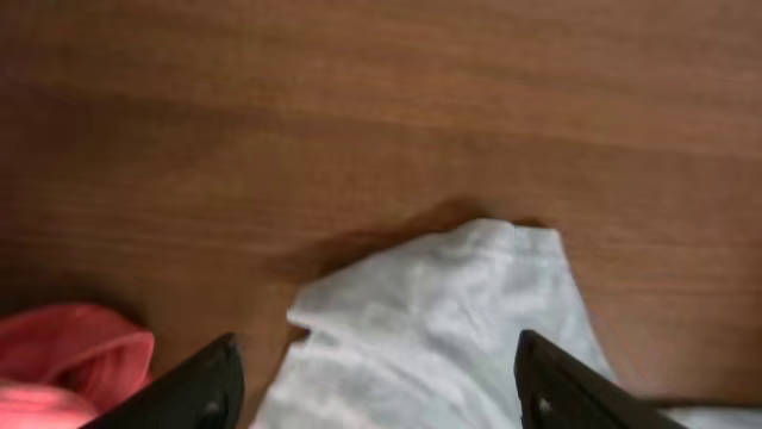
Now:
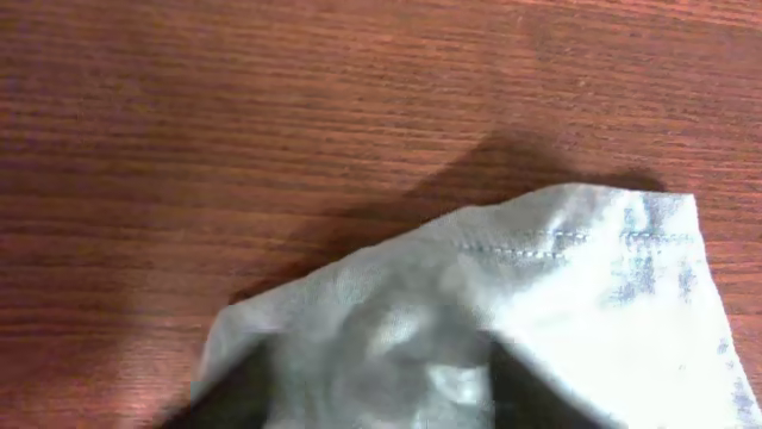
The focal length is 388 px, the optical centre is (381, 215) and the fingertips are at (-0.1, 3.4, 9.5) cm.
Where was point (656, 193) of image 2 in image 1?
[535, 228]
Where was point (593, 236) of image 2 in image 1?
[498, 253]
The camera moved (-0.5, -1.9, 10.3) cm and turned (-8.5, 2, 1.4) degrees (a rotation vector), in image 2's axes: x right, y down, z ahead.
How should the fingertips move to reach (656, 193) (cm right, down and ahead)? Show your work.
Match in image 1: (535, 228)
Lens distortion: small
With the camera's turn undone = (535, 228) rotated by (8.5, -2, -1.4) degrees = (520, 167)
Disparity in x = 520 − 656 = -136 px
Pixels from centre = 520 − 381 = 139 px
Depth = (focal length × move right − pixels from centre × move ahead) ÷ disparity = (388 × (-0.5) − 139 × 10.3) ÷ (-136) = (-194 − 1431.7) ÷ (-136) = -1625.7 ÷ (-136) = 12.0 cm
Right of the camera = (x − centre x) × depth ÷ focal length = (656 − 381) × 12.0 ÷ 388 = 8.5 cm
Down from the camera = (y − centre y) × depth ÷ focal length = (193 − 215) × 12.0 ÷ 388 = -0.7 cm
From the fingertips = (right, down, depth) − fingertips = (8.5, -0.7, 12.0) − (-0.1, 3.4, 9.5) = (8.6, -4.1, 2.5) cm
Between the fingers? no
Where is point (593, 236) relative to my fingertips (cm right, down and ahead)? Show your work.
Match in image 1: (498, 253)
Lens distortion: small
With the camera's turn undone = (498, 253) rotated by (8.5, -2, -1.4) degrees = (483, 193)
Disparity in x = 483 − 593 = -110 px
Pixels from centre = 483 − 381 = 102 px
Depth = (focal length × move right − pixels from centre × move ahead) ÷ disparity = (388 × (-0.5) − 102 × 10.3) ÷ (-110) = (-194 − 1050.6) ÷ (-110) = -1244.6 ÷ (-110) = 11.3 cm
Right of the camera = (x − centre x) × depth ÷ focal length = (593 − 381) × 11.3 ÷ 388 = 6.2 cm
Down from the camera = (y − centre y) × depth ÷ focal length = (236 − 215) × 11.3 ÷ 388 = 0.6 cm
From the fingertips = (right, down, depth) − fingertips = (6.2, 0.6, 11.3) − (-0.1, 3.4, 9.5) = (6.3, -2.8, 1.8) cm
Between the fingers? no
